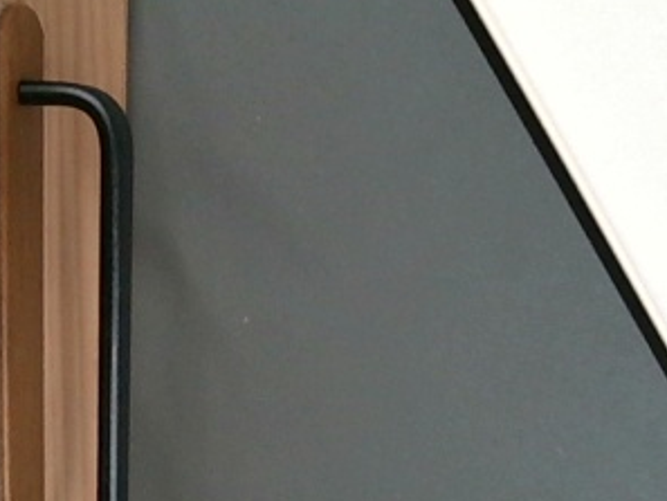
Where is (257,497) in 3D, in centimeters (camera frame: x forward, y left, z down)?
(40.2, 3.6, 11.5)

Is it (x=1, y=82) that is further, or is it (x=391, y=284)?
(x=391, y=284)

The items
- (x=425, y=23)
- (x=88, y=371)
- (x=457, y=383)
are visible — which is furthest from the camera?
(x=457, y=383)

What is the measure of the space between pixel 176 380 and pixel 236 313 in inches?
1.72

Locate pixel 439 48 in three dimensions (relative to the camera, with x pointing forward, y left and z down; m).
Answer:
(0.366, -0.042, -0.083)

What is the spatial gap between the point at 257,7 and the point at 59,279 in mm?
152

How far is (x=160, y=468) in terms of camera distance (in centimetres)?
40.2

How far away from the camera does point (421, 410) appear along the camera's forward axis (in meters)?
0.391

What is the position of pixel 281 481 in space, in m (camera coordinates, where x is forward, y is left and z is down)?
(0.400, 0.024, 0.107)

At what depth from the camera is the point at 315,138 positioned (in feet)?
1.227

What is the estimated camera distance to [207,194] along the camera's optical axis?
0.379m

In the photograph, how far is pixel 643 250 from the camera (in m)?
0.375

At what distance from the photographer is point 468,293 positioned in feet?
1.254

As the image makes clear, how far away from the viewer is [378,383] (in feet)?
1.281

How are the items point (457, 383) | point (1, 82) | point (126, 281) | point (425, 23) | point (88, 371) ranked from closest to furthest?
point (1, 82), point (126, 281), point (88, 371), point (425, 23), point (457, 383)

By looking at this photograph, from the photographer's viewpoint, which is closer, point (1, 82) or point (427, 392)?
point (1, 82)

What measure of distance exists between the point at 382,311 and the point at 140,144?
0.129 metres

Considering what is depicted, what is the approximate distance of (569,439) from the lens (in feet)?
1.283

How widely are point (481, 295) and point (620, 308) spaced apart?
56mm

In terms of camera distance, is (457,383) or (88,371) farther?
(457,383)

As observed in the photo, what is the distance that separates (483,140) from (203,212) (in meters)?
0.122

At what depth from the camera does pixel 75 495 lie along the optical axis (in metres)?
0.310
